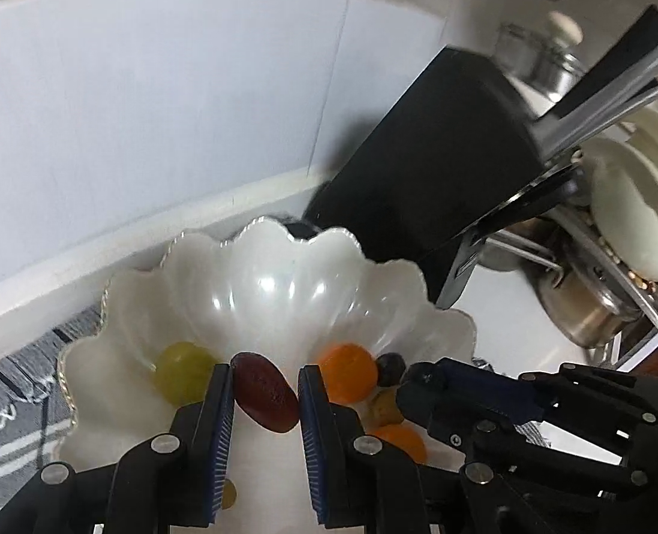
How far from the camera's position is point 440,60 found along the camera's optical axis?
0.215 meters

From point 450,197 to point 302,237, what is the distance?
0.127m

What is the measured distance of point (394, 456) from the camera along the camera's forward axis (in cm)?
7.5

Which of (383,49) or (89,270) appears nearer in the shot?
(89,270)

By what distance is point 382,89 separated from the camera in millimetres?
377

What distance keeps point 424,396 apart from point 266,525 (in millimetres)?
140

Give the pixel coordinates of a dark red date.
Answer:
(264, 392)

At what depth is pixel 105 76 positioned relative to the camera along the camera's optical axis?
6.61 inches

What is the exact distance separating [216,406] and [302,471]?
6.53 inches

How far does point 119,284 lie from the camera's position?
0.206 m

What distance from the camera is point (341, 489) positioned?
69 millimetres

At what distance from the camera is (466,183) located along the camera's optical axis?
24.2 centimetres

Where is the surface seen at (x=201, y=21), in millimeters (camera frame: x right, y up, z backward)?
(-74, 160, -188)

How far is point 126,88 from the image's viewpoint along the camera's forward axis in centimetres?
18.4

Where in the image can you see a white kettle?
(642, 211)

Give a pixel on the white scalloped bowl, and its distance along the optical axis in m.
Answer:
[270,271], 0.285 m

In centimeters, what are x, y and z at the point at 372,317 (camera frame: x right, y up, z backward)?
(3.5, -4.1, -29.5)

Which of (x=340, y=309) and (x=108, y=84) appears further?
(x=340, y=309)

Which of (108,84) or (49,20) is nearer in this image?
(49,20)
